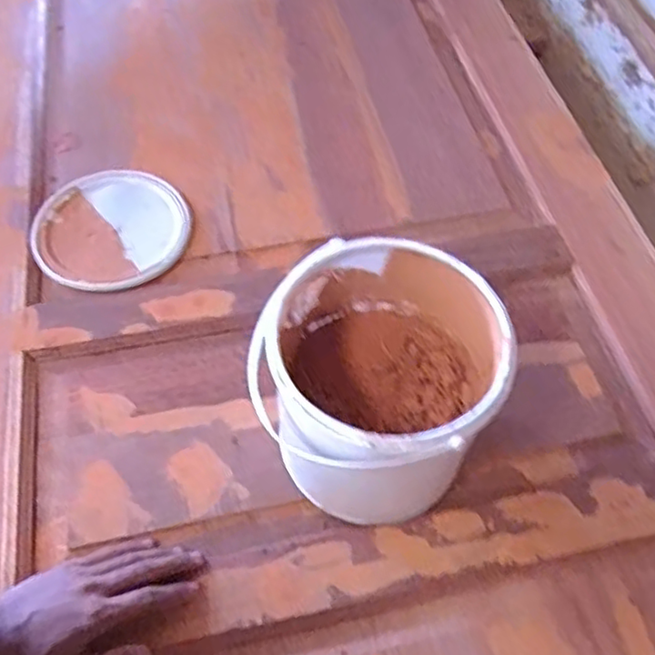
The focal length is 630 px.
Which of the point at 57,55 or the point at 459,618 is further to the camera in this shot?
the point at 57,55

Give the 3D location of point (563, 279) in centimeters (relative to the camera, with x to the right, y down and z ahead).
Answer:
(27.5, -5.6, 73.8)

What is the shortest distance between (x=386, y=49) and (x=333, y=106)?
0.588 ft

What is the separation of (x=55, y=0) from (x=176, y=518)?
0.851m

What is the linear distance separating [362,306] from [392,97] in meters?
0.469

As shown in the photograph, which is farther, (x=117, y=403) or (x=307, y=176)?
(x=307, y=176)

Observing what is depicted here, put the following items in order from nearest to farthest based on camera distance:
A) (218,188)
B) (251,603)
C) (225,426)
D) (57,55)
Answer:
(251,603)
(225,426)
(218,188)
(57,55)

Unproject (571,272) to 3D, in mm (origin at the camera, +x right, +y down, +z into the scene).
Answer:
(286, -64, 741)

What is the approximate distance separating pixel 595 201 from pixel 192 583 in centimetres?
66.0

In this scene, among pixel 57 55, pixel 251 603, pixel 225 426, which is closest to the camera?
pixel 251 603

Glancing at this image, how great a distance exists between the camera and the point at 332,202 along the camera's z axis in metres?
0.805

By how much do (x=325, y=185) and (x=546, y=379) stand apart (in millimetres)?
369

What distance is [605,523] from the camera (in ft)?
1.886

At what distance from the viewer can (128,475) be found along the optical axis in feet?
1.973

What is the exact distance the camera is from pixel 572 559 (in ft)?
1.841

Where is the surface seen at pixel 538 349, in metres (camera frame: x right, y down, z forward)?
(0.225, 0.024, 0.677)

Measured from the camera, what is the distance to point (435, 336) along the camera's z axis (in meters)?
0.579

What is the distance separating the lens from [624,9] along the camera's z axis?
0.975 m

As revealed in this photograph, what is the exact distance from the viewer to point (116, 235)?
75.1 centimetres

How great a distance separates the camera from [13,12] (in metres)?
0.999

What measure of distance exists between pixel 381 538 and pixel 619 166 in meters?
0.738

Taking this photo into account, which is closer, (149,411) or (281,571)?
(281,571)

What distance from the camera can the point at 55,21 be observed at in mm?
977
